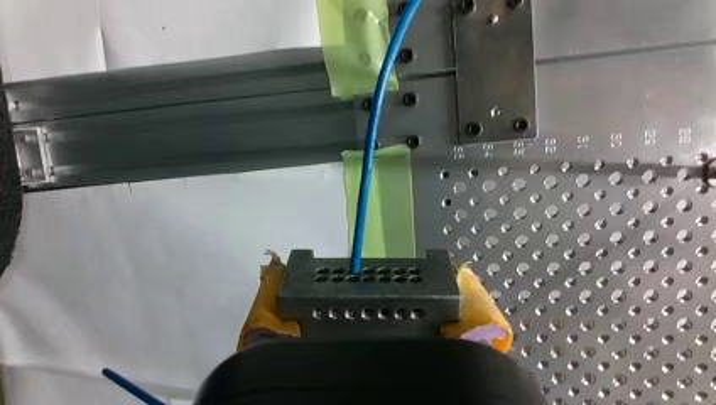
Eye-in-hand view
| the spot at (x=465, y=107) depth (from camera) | 34.7cm |
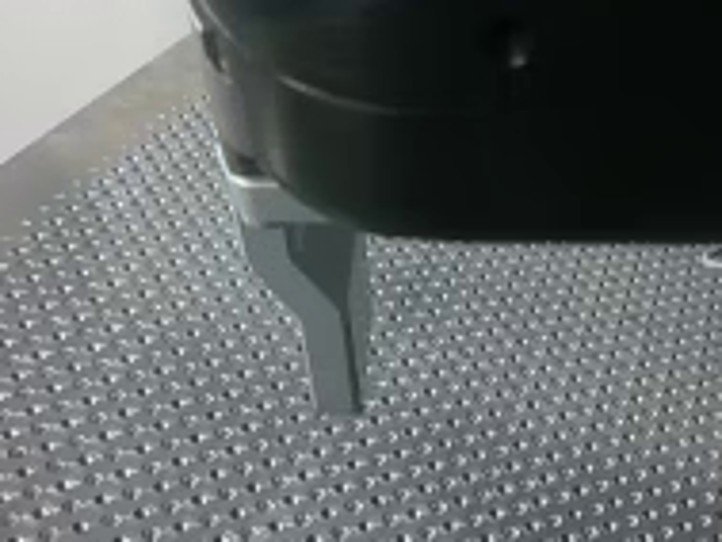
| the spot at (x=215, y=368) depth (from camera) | 66.1cm |
